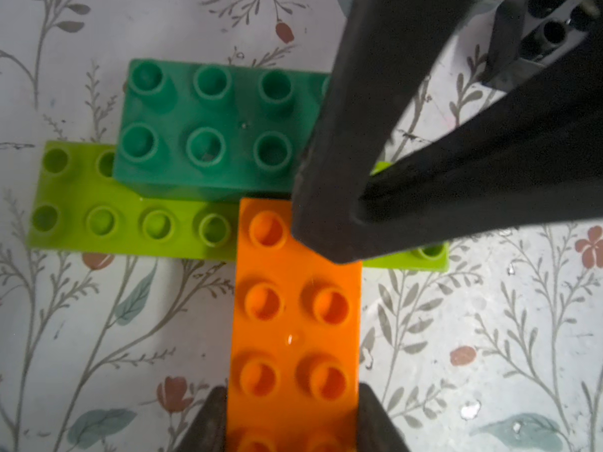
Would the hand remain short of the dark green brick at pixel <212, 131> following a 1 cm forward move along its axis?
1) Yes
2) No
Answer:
1) Yes
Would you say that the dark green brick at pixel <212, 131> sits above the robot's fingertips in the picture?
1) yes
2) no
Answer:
1) yes
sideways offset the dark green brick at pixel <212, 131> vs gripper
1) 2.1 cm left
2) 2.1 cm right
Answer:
1) 2.1 cm left
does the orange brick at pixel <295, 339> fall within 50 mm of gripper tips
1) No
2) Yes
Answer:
2) Yes
